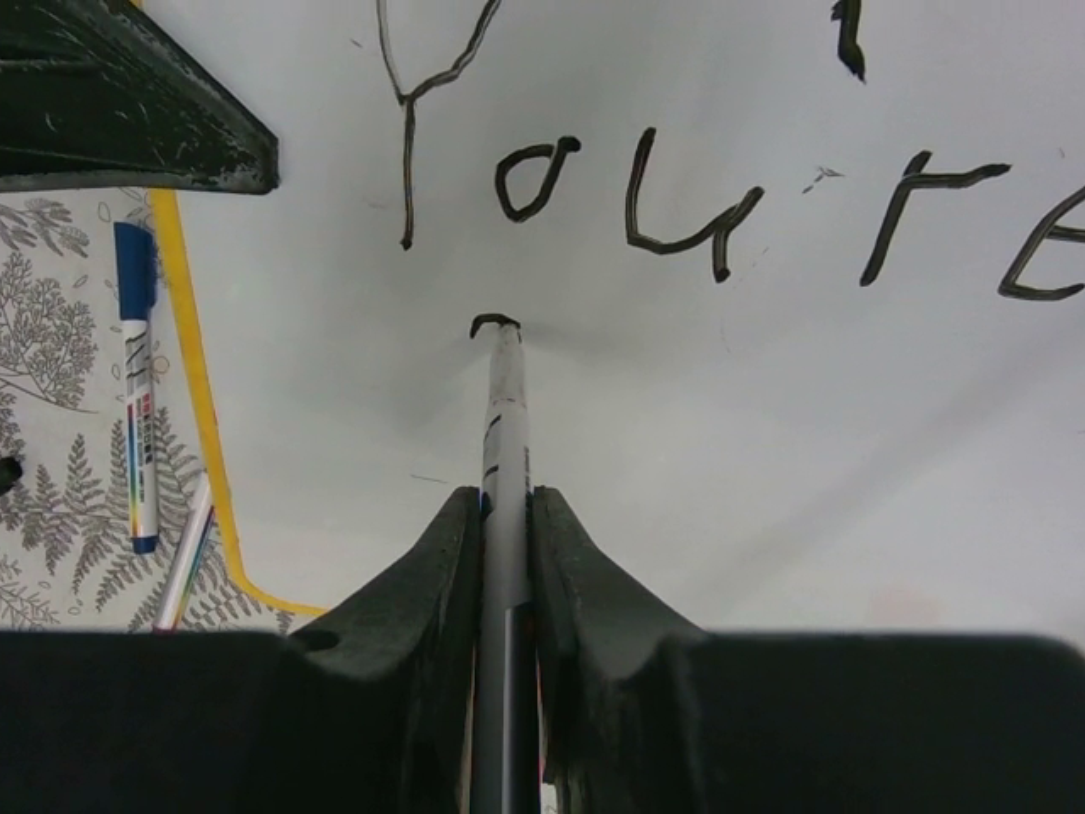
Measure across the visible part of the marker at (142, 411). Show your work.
Actual size ≈ 14.0 cm
Edges: (133, 225), (149, 552)
Apparent size = √((149 - 133)² + (552 - 225)²) = 327 px
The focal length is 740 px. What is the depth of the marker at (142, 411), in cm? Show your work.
Distance = focal length · actual size / apparent size = 740 · 14.0 / 327 = 31.7 cm
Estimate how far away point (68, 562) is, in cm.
31.8
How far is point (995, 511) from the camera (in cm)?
22.2
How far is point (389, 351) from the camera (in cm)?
19.2
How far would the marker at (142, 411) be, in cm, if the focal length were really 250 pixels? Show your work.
Distance = focal length · actual size / apparent size = 250 · 14.0 / 327 = 10.7 cm
